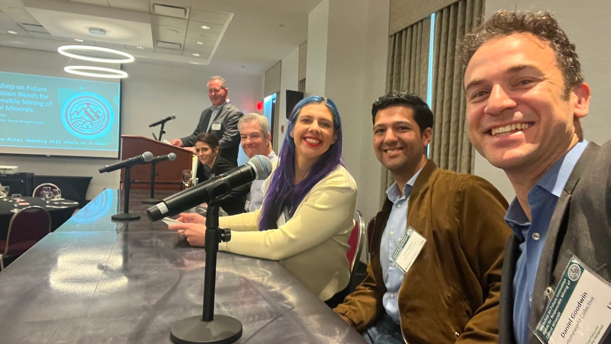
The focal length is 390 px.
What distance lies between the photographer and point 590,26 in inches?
85.4

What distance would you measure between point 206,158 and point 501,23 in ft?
9.93

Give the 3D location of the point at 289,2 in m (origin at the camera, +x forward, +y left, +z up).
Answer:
(4.71, 0.19, 2.05)

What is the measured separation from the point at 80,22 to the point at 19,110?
11.4 feet

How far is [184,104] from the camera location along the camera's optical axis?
8852 mm

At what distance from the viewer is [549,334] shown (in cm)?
65

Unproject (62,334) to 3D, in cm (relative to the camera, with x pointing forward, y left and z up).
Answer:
(79, 49, -33)

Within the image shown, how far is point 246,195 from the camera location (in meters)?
2.96

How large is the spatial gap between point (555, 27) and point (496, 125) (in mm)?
237

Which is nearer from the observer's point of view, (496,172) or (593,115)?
(593,115)

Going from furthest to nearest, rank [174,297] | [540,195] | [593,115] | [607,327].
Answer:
[593,115] → [174,297] → [540,195] → [607,327]

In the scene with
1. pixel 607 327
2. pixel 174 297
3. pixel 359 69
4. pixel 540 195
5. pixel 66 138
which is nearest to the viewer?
pixel 607 327

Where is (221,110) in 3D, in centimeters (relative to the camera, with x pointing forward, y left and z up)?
(460, 100, 73)

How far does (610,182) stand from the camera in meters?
0.57

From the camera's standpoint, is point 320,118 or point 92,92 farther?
point 92,92

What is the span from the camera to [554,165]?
2.52 feet

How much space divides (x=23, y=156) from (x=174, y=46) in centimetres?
386

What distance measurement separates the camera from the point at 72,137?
8133mm

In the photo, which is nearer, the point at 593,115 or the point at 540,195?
the point at 540,195

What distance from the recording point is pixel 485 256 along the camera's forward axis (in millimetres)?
1167

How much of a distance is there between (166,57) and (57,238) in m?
7.27

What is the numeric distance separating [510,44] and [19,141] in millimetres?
9312

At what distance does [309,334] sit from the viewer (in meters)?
0.84
